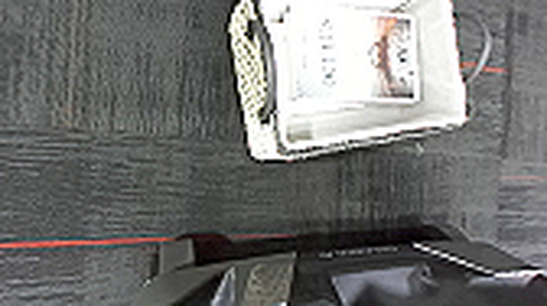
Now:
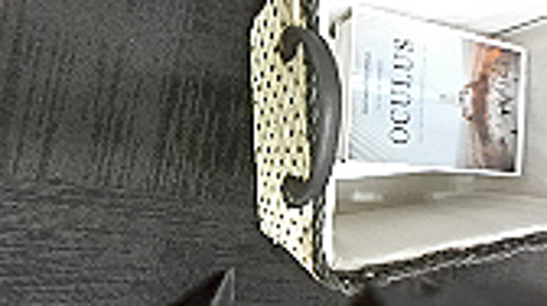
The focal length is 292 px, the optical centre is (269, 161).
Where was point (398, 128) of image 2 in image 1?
[328, 76]
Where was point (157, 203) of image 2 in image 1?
[183, 143]
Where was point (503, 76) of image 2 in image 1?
[398, 36]
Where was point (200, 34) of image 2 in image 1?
[196, 30]
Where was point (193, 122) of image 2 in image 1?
[199, 89]
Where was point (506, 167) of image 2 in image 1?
[406, 95]
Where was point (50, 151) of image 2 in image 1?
[114, 113]
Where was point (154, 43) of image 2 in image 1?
[168, 40]
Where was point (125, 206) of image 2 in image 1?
[163, 145]
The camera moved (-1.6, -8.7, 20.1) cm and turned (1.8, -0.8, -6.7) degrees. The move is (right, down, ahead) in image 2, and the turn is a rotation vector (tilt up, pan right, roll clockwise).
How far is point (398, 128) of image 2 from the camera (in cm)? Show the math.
In image 1: (328, 76)
Lens distortion: small
Corrected for the turn = (328, 76) rotated by (-1.8, 0.8, 6.7) degrees = (341, 93)
Disparity in x = 341 - 398 = -57 px
Pixels from centre = 341 - 269 = 72 px
Depth = (focal length * move right - pixels from centre * move ahead) / disparity = (292 * (-1.6) - 72 * 20.1) / (-57) = (-467.2 - 1447.2) / (-57) = -1914.4 / (-57) = 33.6 cm
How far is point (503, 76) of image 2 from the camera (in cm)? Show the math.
In image 1: (398, 36)
Lens distortion: small
Corrected for the turn = (398, 36) rotated by (-1.8, 0.8, 6.7) degrees = (414, 62)
Disparity in x = 414 - 503 = -89 px
Pixels from centre = 414 - 269 = 145 px
Depth = (focal length * move right - pixels from centre * move ahead) / disparity = (292 * (-1.6) - 145 * 20.1) / (-89) = (-467.2 - 2914.5) / (-89) = -3381.7 / (-89) = 38.0 cm
